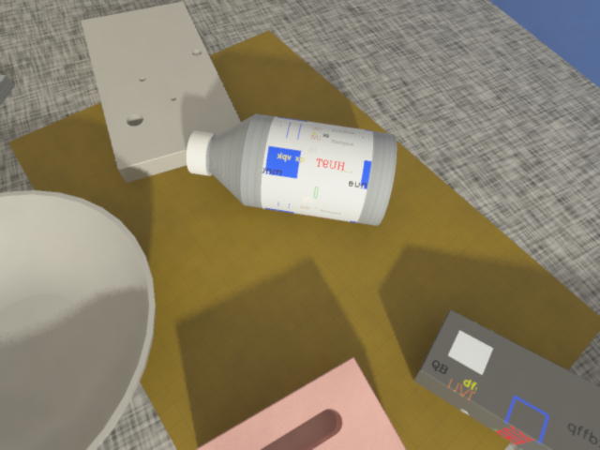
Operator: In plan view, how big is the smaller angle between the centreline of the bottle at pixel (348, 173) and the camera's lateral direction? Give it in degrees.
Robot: 8
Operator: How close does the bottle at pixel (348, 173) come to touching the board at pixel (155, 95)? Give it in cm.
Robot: 1.0
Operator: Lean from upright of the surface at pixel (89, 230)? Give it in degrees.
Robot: 35
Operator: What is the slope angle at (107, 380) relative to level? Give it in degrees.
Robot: 31
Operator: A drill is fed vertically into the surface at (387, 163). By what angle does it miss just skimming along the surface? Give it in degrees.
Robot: 72
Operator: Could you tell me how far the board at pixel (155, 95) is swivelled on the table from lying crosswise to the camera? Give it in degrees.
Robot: 66
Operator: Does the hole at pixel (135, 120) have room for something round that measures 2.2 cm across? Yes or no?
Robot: No
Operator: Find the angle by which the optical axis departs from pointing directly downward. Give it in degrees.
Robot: 29
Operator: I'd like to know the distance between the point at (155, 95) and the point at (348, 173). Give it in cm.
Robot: 18.9
